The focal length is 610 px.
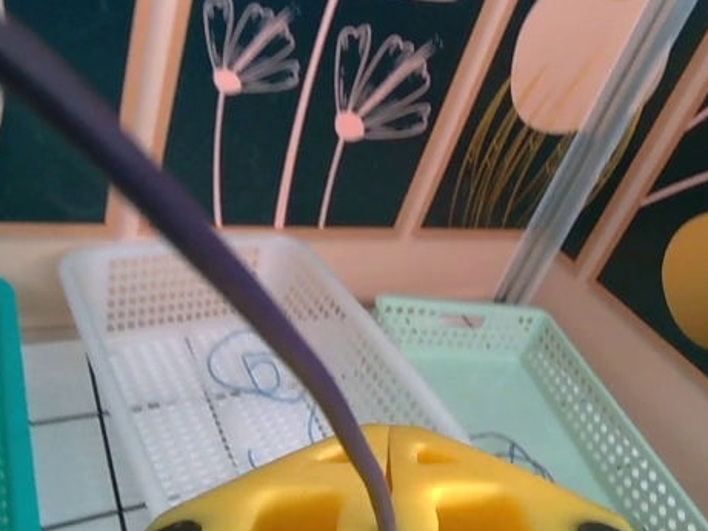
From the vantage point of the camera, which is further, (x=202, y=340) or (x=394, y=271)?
(x=394, y=271)

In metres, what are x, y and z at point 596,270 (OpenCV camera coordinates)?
(0.351, 0.006, 0.867)

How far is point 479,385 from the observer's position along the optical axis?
75.8 centimetres

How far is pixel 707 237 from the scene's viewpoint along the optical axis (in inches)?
28.71

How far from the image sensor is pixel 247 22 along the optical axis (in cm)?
54.2

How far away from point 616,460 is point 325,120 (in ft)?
1.597

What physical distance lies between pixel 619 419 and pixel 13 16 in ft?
2.270

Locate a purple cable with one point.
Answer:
(168, 187)

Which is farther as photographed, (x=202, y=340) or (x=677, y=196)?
(x=677, y=196)

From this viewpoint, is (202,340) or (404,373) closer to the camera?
(404,373)

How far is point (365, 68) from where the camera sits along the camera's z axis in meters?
0.625

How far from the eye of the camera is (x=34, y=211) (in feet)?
1.861

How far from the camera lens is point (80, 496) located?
0.497 meters

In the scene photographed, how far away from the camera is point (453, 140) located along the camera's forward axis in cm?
74.2

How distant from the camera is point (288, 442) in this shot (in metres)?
0.597

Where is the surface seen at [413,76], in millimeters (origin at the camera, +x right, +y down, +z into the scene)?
(65, -208, 658)

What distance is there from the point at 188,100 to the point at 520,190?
19.47 inches

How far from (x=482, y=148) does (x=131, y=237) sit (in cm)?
43.6
